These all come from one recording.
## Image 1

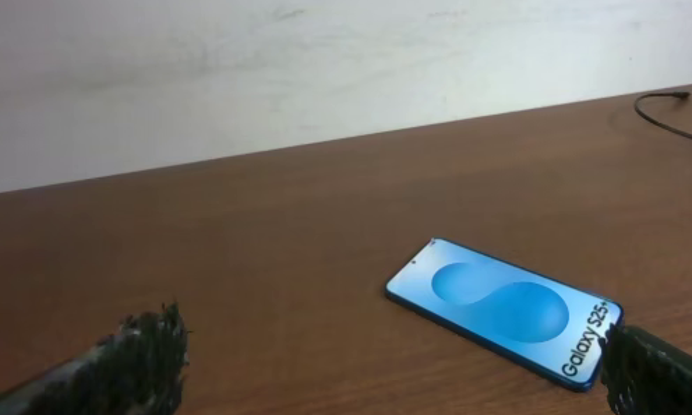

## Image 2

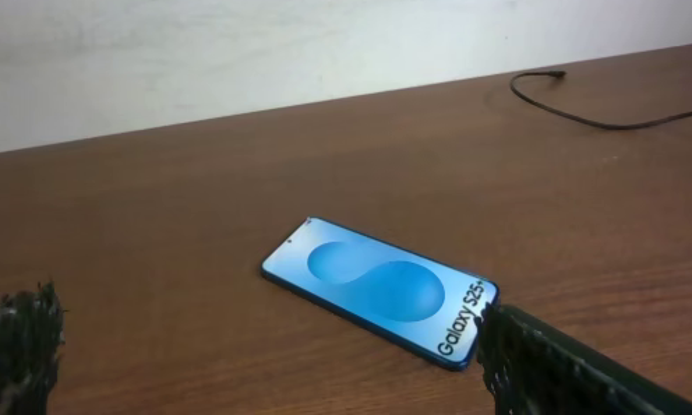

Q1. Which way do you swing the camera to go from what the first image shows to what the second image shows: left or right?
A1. Right

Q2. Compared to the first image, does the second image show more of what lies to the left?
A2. No

